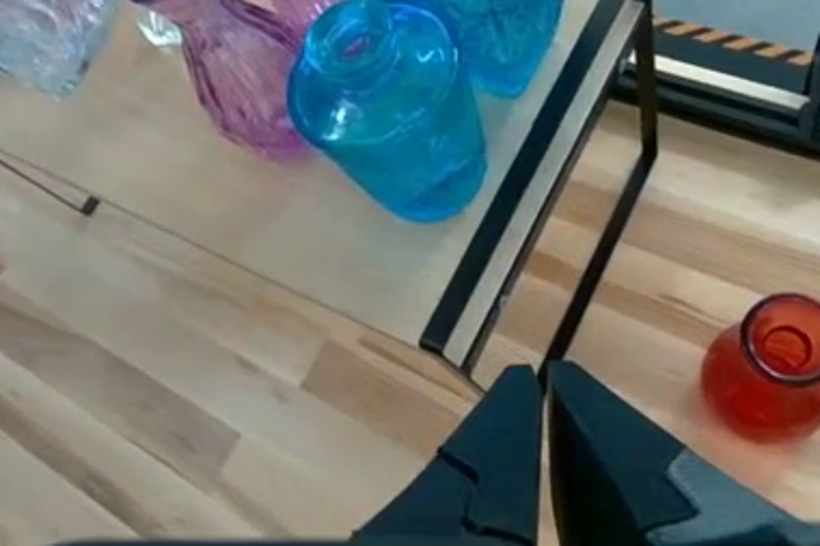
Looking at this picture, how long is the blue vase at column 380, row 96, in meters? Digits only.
0.093
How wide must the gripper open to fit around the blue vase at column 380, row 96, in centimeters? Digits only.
6.1
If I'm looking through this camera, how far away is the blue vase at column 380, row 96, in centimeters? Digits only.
24.5
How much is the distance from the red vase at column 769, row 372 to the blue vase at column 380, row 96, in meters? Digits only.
0.202
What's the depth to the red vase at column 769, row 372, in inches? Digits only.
12.0
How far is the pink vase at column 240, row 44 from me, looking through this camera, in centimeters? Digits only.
29.3
